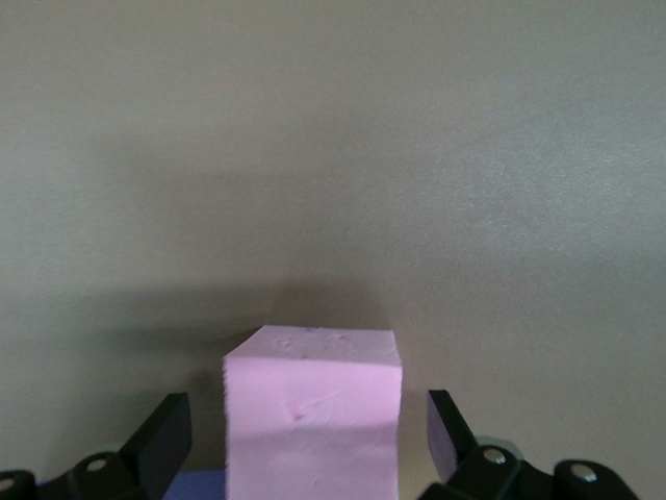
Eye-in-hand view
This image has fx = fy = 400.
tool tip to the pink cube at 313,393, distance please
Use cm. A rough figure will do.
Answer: 3 cm
